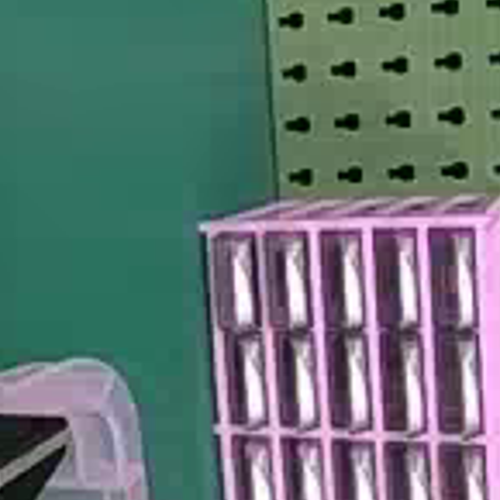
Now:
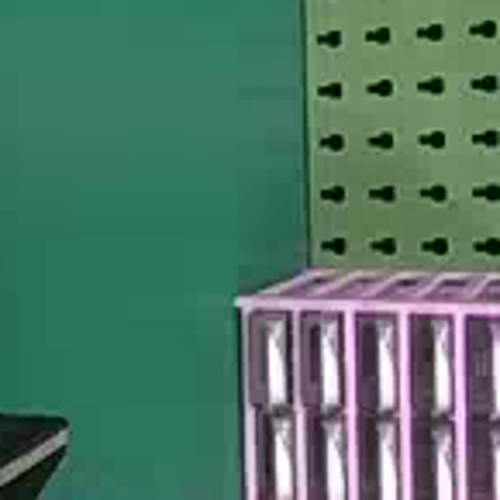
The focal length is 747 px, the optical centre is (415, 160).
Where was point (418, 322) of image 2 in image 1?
[382, 238]
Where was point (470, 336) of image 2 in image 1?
[434, 248]
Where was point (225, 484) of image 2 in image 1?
[198, 407]
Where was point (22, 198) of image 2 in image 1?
out of view
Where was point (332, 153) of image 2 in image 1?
[295, 84]
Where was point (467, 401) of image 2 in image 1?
[433, 313]
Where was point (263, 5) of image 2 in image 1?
out of view
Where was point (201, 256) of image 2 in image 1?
[161, 178]
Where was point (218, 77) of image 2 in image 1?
out of view
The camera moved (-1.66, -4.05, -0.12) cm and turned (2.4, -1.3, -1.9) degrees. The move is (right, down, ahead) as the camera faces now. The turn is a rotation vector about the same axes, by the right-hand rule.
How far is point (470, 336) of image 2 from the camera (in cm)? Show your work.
Match in image 1: (434, 248)
Lens distortion: small
With the camera's turn undone = (434, 248) rotated by (-2.4, 1.3, 1.9) degrees = (448, 281)
Parallax in y = 281 − 336 = -55 px
Pixels from centre = 281 − 160 = 121 px
Depth = (focal length × move down − pixels from centre × move ahead) / parallax = (747 × (-4.05) − 121 × (-0.12)) / (-55) = (-3025.35 − (-14.52)) / (-55) = -3010.83 / (-55) = 54.7 cm
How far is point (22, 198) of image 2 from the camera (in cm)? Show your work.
Match in image 1: out of view, so can't triangulate
Depth ≈ 37.3 cm
